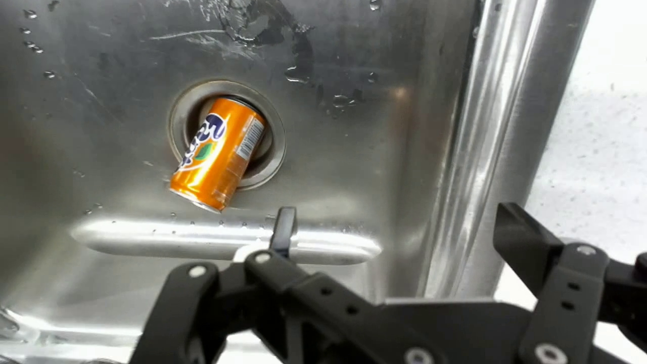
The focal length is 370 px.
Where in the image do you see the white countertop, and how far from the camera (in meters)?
(606,151), 0.227 meters

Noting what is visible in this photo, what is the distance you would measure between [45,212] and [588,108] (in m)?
0.46

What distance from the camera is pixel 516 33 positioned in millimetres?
190

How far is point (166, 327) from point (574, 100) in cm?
23.5

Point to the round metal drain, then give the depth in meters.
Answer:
[278, 144], 0.351 meters

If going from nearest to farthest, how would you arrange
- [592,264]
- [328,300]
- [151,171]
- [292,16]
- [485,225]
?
[328,300], [592,264], [485,225], [292,16], [151,171]

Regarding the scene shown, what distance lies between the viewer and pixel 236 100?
32.9 cm

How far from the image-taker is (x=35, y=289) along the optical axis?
1.090 ft

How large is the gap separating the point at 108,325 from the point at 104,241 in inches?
3.62

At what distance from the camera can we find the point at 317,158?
1.173 ft

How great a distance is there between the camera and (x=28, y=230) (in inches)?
13.51

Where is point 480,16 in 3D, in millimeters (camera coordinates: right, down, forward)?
(81, -88, 195)

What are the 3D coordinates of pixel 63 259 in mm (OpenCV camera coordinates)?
(-254, 75, 359)

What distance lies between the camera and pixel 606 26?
0.20 metres

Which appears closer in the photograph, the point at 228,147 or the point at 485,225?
the point at 485,225

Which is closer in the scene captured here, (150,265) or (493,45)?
(493,45)

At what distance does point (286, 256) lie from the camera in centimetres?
12.8

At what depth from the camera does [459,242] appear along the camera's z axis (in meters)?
0.24
